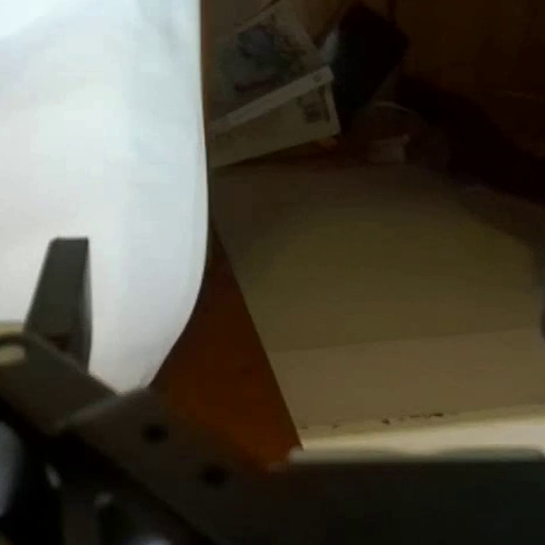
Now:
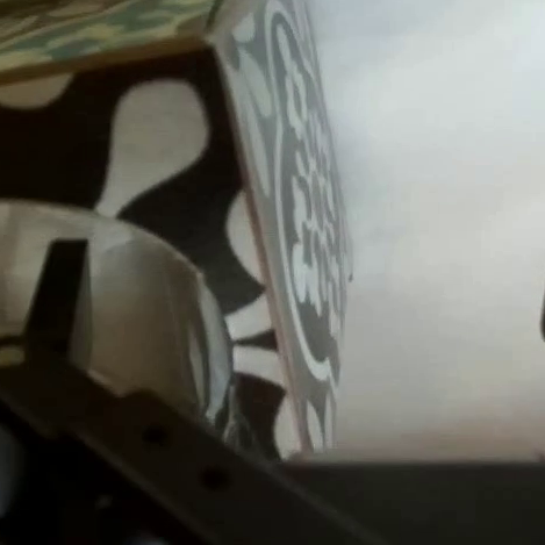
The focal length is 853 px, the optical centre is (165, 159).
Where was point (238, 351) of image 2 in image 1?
out of view
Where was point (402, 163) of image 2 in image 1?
out of view
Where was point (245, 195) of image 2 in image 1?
out of view
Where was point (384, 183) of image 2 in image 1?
out of view
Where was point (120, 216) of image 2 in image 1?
out of view
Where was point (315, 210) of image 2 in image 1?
out of view
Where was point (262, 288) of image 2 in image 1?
out of view
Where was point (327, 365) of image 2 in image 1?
out of view
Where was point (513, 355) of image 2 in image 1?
hidden
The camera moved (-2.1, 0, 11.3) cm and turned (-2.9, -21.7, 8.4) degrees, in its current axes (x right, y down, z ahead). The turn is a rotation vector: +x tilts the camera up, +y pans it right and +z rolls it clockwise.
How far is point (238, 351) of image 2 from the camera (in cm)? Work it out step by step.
In image 1: out of view, so can't triangulate
Depth by eye: about 16.1 cm
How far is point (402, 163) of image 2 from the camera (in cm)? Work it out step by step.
In image 1: out of view, so can't triangulate
Depth by eye: about 27.3 cm
